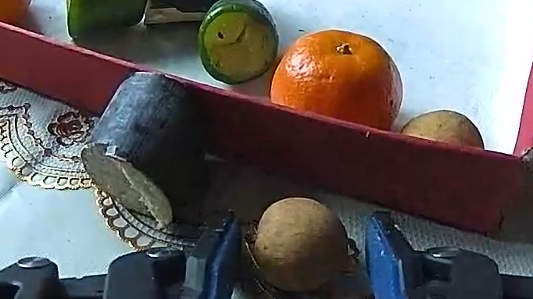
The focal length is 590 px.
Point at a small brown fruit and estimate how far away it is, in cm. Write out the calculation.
Location: (301, 236)
Endpoints: (259, 272), (337, 217)
Size in the image = sqrt((337 - 259)^2 + (272 - 217)^2) = 95 px
Actual size: about 2.5 cm
Depth = focal length * actual size / size in the image = 590 * 2.5 / 95 = 15.5 cm
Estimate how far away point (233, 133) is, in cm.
17.9
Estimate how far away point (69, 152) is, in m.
0.193
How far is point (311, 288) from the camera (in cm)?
15.0
